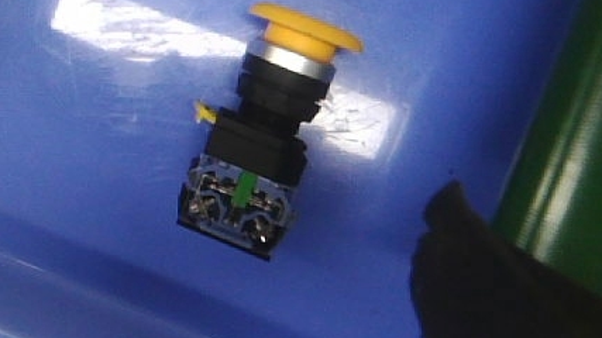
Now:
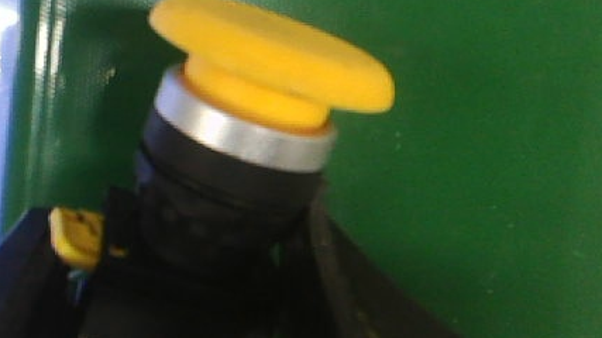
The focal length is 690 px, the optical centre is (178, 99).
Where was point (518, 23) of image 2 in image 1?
out of view
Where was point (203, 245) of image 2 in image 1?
moved
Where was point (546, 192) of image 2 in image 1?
out of view
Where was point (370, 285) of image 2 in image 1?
on the gripper
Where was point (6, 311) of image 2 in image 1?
on the gripper
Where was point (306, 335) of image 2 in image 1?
on the gripper
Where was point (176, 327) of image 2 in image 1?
moved
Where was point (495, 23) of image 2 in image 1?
out of view
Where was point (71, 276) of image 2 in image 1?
on the gripper
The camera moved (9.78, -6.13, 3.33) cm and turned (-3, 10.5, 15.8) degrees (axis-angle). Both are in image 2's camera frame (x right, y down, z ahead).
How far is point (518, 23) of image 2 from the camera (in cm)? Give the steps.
Same point in image 1: out of view, so can't triangulate
Depth by eye ≈ 16.8 cm
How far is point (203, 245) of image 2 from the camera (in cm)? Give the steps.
Same point in image 1: it moved, so can't triangulate
Depth by eye ≈ 10.5 cm
